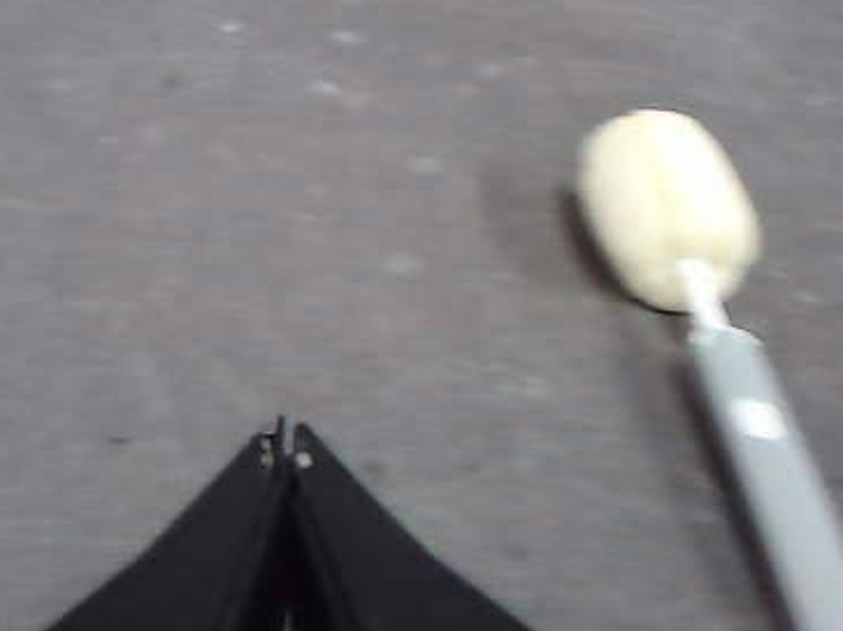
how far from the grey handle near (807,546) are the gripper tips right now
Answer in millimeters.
roughly 206 millimeters

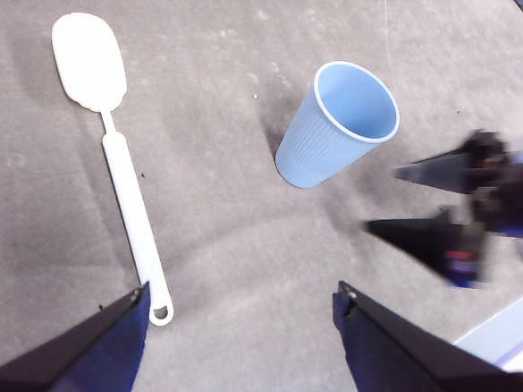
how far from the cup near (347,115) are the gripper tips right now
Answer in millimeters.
roughly 297 millimeters

